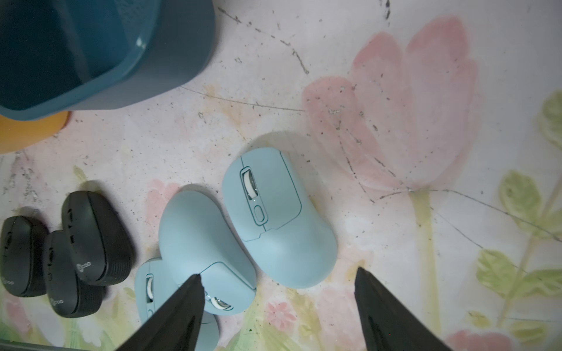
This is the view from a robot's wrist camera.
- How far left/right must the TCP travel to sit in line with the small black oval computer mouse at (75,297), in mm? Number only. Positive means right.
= -218
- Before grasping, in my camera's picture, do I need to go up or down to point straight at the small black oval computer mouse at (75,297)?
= down
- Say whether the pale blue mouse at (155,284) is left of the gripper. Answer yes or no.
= Yes
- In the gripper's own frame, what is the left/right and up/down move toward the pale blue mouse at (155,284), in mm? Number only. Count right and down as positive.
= -112, 75
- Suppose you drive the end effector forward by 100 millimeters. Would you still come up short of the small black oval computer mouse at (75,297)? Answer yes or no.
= No
